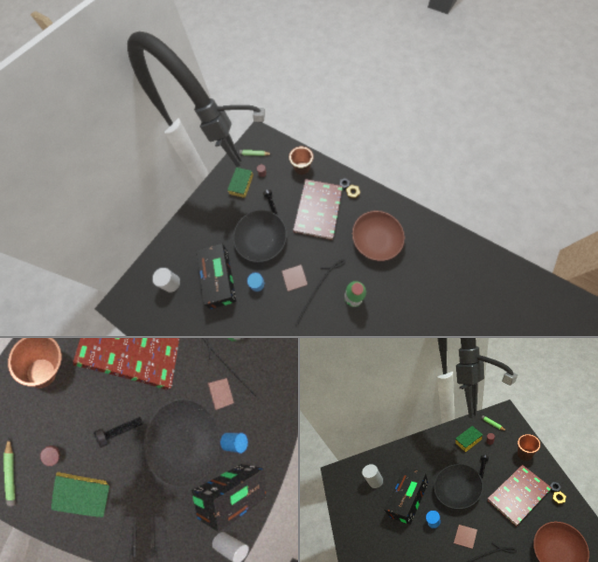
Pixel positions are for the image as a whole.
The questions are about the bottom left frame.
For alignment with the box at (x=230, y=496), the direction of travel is right.
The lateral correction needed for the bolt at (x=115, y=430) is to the left.
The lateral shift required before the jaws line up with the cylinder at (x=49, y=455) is 146 millimeters left.
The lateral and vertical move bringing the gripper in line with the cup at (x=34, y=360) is 188 millimeters left and 135 millimeters up.
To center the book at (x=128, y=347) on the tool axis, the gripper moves 28 millimeters left and 146 millimeters up.
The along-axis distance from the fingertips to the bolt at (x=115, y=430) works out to 208 millimeters.
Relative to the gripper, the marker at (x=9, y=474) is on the left.
